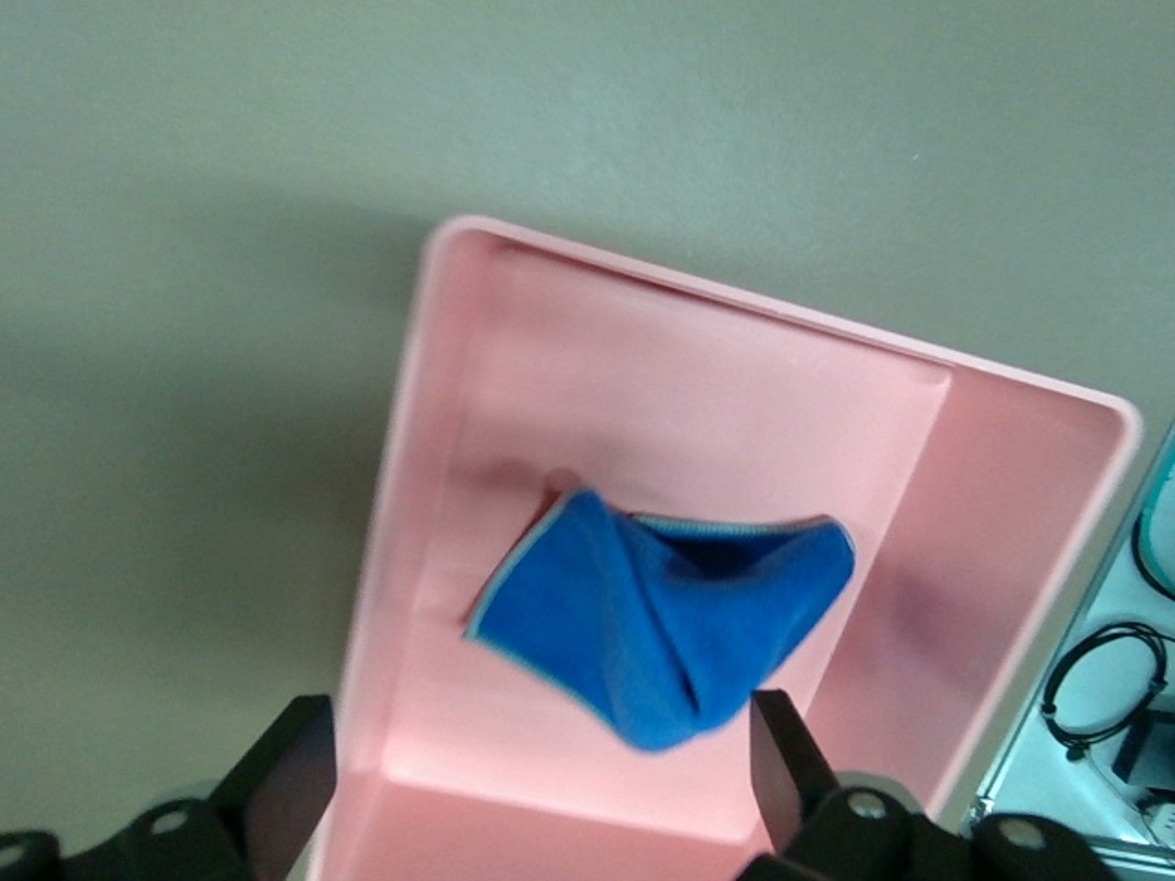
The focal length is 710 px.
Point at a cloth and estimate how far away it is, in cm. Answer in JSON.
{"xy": [654, 615], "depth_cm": 28.2}
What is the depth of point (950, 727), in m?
0.292
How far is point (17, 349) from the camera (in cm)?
31.7
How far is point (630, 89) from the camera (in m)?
0.290
